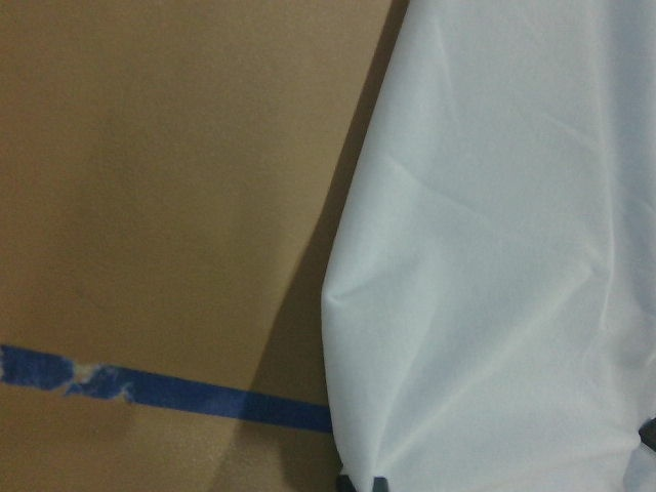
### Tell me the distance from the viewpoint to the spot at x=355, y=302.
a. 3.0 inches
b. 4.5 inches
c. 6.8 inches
c. 6.8 inches

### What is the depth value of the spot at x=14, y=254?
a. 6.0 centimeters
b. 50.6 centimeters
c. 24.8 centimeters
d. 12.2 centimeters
d. 12.2 centimeters

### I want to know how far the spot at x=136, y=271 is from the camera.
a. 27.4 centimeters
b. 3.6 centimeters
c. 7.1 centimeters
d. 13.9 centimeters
d. 13.9 centimeters

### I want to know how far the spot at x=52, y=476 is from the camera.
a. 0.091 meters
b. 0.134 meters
b. 0.134 meters

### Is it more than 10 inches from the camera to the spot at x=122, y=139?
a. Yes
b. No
b. No

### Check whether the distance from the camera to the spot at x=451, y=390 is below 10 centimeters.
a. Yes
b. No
b. No

